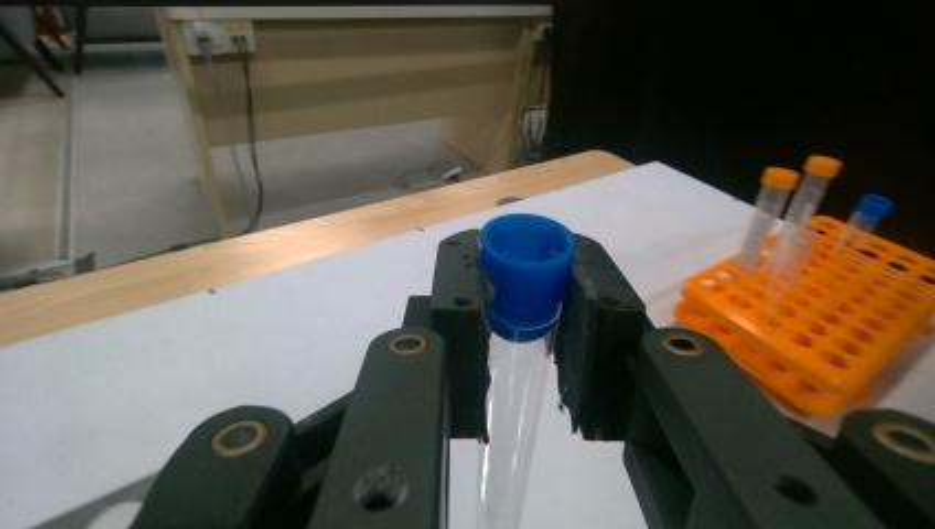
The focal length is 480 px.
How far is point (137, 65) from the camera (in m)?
3.302
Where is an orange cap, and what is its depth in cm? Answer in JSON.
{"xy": [823, 166], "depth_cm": 38.0}
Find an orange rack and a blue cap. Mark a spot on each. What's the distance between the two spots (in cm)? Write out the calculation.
Orange rack: pixel (812, 336), depth ≈ 32.9 cm
Blue cap: pixel (528, 243), depth ≈ 11.7 cm
Offset in the image plane ≈ 23.1 cm
Depth offset = 32.9 - 11.7 = 21.2 cm
Total distance = √(offset in the image plane² + depth offset²) = √(23.1² + 21.2²) = 31.4 cm
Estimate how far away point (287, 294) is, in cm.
39.5
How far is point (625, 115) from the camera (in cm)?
148.6
